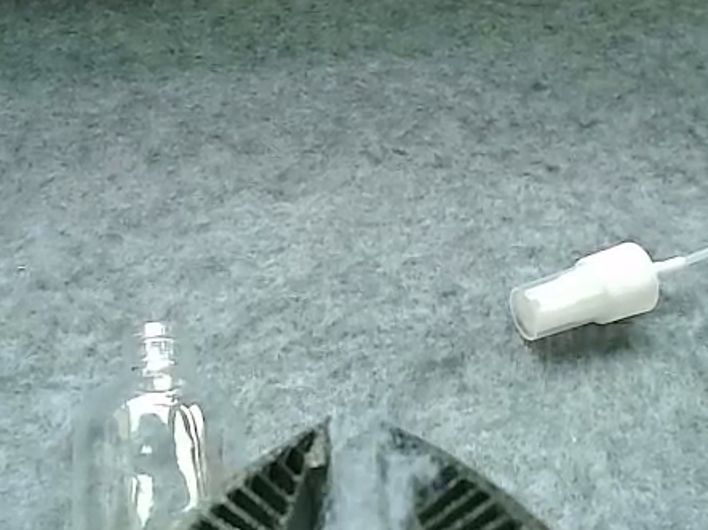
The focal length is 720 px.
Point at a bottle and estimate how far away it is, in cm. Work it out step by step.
Location: (149, 450)
Edges: (73, 463), (224, 465)
Apparent size = √((224 − 73)² + (465 − 463)²) = 151 px
Actual size ≈ 4.2 cm
Distance from the camera = focal length × actual size / apparent size = 720 × 4.2 / 151 = 20.0 cm
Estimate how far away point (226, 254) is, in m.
0.245
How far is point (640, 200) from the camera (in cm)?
26.5
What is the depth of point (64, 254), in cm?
24.2
